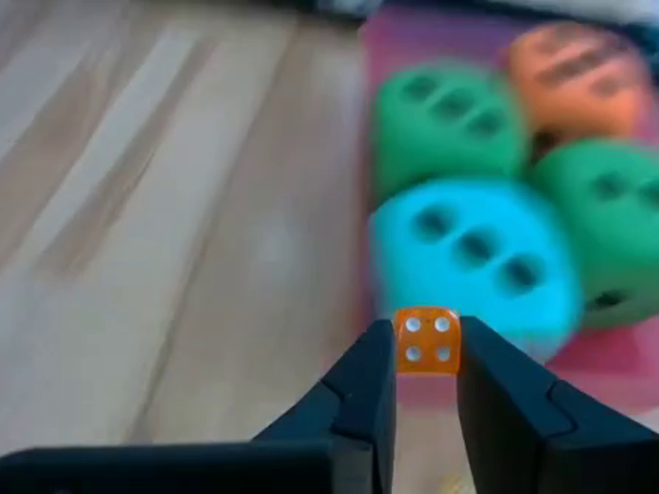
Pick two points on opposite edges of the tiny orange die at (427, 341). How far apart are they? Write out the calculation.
Physical size ≈ 1.4 cm
Edges: (427, 307), (427, 376)
Apparent size = 376 − 307 = 69 px
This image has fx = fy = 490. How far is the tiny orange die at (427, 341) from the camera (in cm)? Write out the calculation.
Depth = focal length × physical size / apparent size = 490 × 1.4 / 69 = 9.9 cm
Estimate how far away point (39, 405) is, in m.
0.228
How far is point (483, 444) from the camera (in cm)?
8.2
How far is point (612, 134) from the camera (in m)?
0.282
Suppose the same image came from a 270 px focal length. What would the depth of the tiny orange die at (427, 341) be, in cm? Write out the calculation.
Depth = focal length × physical size / apparent size = 270 × 1.4 / 69 = 5.5 cm
